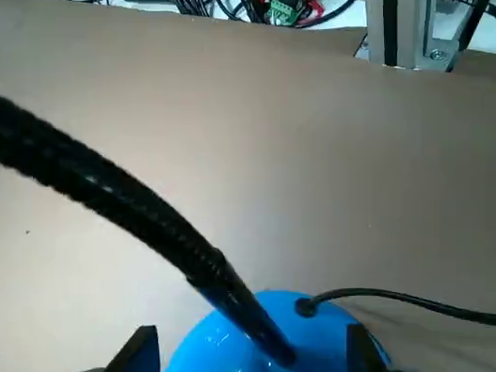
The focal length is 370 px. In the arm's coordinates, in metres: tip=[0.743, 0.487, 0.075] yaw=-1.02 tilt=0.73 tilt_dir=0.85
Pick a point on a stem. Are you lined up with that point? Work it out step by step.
Stem: pixel (152, 217)
Going straight down, the gripper lands at: (255, 330)
Error right in the image ~ 0.011 m (measured parallel to the ground, though from here the point appears left of the landing spot)
Error up in the image ~ -0.002 m
Image right, in the arm's axes = (cos(yaw), sin(yaw)) = (cos(-1.02), sin(-1.02)) = (0.523, -0.852)
Image up, in the arm's axes = (-sin(yaw), cos(yaw)) = (0.852, 0.523)
Move = error right * image right + error up * image up = 0.011 * (0.523, -0.852) + (-0.002) * (0.852, 0.523) = (0.004, -0.010) m
Goal = tip + move = (0.743, 0.487) + (0.004, -0.010) = (0.747, 0.477) m
Distance to move = sqrt(0.004**2 + (-0.010)**2) = 0.011 m
Lined up (within 0.02 m)? 0.011 < 0.02, so yes
